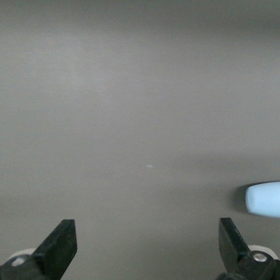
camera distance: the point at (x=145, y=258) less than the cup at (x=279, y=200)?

no

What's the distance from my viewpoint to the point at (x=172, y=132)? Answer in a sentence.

The range from the camera to the point at (x=172, y=132) is 50.6 cm.

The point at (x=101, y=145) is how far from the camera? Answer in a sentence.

The camera depth at the point at (x=101, y=145) is 51.8 cm.

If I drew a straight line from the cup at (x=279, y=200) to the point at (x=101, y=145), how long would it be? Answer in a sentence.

The vector from the cup at (x=279, y=200) to the point at (x=101, y=145) has a length of 37.3 cm.

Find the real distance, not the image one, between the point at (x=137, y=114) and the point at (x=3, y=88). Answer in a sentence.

Taking depth into account, the point at (x=137, y=114) and the point at (x=3, y=88) are 27.1 cm apart.

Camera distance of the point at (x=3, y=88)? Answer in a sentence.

The distance between the lens and the point at (x=3, y=88) is 51.4 cm.

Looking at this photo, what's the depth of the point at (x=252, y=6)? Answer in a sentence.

The distance from the camera to the point at (x=252, y=6) comes out to 46.0 cm.

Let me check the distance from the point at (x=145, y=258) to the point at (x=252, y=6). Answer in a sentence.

The distance of the point at (x=145, y=258) from the point at (x=252, y=6) is about 57.7 cm.

